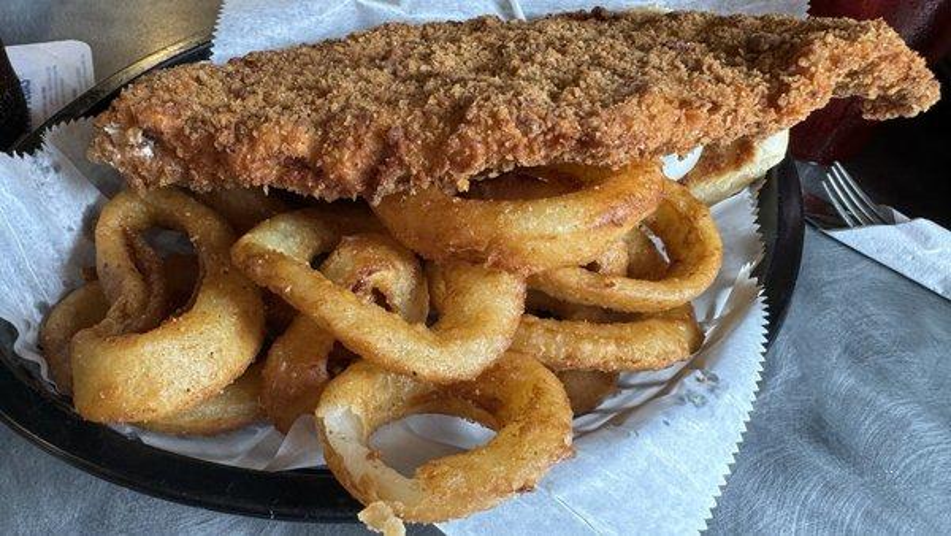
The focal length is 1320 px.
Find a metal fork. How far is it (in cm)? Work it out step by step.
Pixel: (853, 200)
Opposite edges: (826, 173), (889, 224)
Span in the image = √((889 - 826)² + (224 - 173)²) = 81 px
Physical span ≈ 3.4 cm
Distance from the camera = focal length · physical span / span in the image = 1320 · 3.4 / 81 = 55.4 cm
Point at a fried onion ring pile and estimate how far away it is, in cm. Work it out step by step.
Pixel: (392, 317)
Opposite edges: (40, 341), (715, 275)
Span in the image = √((715 - 40)² + (341 - 275)²) = 678 px
Physical span ≈ 19.7 cm
Distance from the camera = focal length · physical span / span in the image = 1320 · 19.7 / 678 = 38.4 cm
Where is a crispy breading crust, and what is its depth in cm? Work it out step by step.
Pixel: (496, 99)
Opposite edges: (97, 137), (921, 61)
Span in the image = √((921 - 97)² + (137 - 61)²) = 827 px
Physical span ≈ 24.7 cm
Distance from the camera = focal length · physical span / span in the image = 1320 · 24.7 / 827 = 39.4 cm
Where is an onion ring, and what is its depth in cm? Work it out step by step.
Pixel: (525, 221)
Opposite edges: (395, 233), (655, 205)
Span in the image = √((655 - 395)² + (233 - 205)²) = 262 px
Physical span ≈ 7.5 cm
Distance from the camera = focal length · physical span / span in the image = 1320 · 7.5 / 262 = 37.8 cm
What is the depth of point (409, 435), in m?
0.389
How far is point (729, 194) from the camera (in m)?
0.467
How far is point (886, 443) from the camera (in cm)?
46.4
